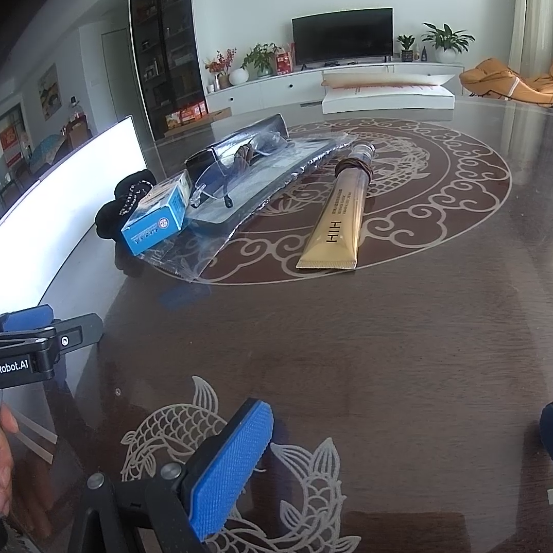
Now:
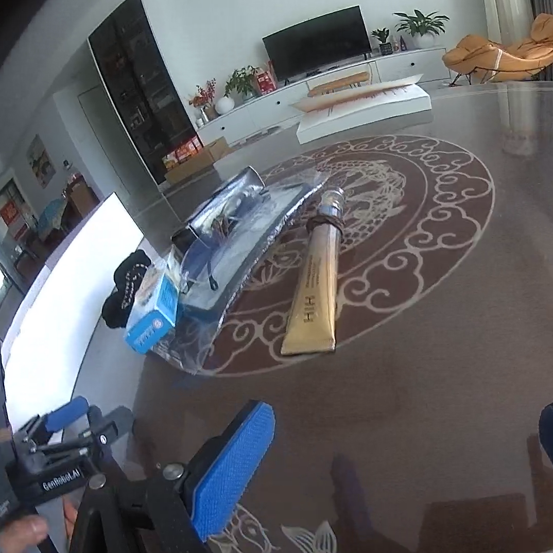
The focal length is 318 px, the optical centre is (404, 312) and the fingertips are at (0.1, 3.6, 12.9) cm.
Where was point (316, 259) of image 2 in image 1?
[345, 193]
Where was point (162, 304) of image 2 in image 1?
[173, 206]
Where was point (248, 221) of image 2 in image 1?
[271, 159]
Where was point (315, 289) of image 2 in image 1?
[342, 215]
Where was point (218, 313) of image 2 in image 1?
[228, 229]
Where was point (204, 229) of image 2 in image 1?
[225, 157]
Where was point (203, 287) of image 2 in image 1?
[217, 204]
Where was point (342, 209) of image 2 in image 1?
[370, 163]
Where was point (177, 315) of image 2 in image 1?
[182, 225]
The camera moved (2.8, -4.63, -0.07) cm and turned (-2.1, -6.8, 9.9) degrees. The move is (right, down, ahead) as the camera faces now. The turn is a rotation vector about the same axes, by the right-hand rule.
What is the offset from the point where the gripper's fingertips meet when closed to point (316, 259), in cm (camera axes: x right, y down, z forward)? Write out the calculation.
Same point in image 1: (345, 193)
Lens distortion: too large to triangulate
Estimated depth: about 20.0 cm
Right of the camera: about -5.7 cm
Down from the camera: about -3.5 cm
From the fingertips = (right, down, depth) - fingertips = (-5.7, -3.5, 20.0) - (0.1, 3.6, 12.9) = (-5.8, -7.1, 7.1) cm
Between the fingers? no
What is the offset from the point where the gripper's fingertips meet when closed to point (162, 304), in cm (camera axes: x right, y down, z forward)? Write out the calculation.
Same point in image 1: (173, 206)
Lens distortion: too large to triangulate
Estimated depth: about 18.3 cm
Right of the camera: about -17.7 cm
Down from the camera: about -0.6 cm
From the fingertips = (right, down, depth) - fingertips = (-17.7, -0.6, 18.3) - (0.1, 3.6, 12.9) = (-17.8, -4.2, 5.4) cm
Between the fingers? no
